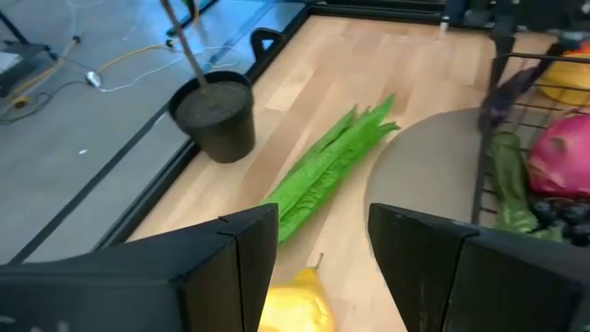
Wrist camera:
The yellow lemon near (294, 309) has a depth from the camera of 27.2 centimeters.
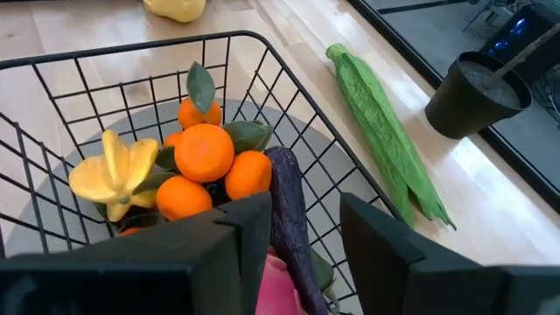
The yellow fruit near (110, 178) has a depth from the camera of 21.0 centimeters.
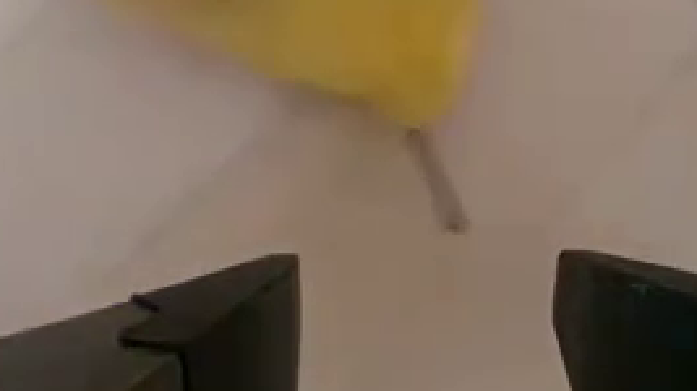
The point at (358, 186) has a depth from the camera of 16.2 centimeters.
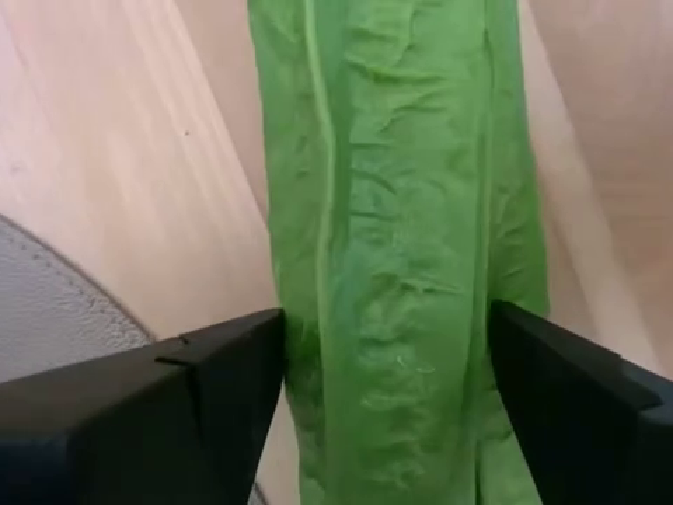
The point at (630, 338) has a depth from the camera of 12.9 centimeters.
